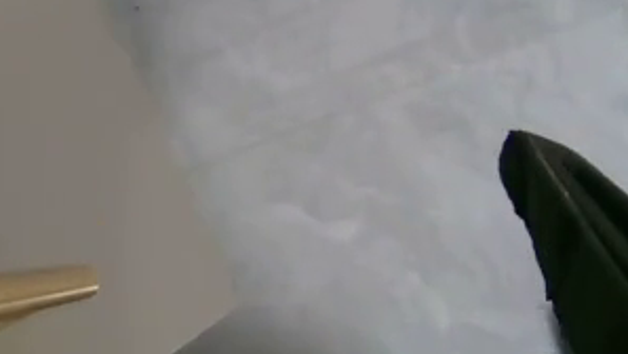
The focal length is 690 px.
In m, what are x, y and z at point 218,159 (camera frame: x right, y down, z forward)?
(-0.116, -0.022, 0.813)

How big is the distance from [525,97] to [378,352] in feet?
1.070

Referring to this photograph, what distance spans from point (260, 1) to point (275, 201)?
0.242 metres

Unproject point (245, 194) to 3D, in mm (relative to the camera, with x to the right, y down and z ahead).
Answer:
(-83, 20, 808)

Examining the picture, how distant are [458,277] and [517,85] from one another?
223 mm

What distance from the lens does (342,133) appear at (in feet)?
2.663

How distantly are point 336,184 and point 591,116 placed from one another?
11.13 inches

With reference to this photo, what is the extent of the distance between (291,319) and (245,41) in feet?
1.089

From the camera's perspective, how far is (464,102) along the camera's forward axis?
811mm

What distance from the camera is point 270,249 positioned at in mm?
800

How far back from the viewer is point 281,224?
2.636 feet

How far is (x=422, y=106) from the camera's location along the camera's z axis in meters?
0.812

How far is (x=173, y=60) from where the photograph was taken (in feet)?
2.709

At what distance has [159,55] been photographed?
827mm

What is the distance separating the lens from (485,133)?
2.650 feet

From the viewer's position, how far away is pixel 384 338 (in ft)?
2.577

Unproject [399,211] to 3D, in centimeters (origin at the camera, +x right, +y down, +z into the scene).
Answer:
(9.1, 3.8, 80.0)

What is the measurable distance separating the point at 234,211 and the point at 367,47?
24.6 cm
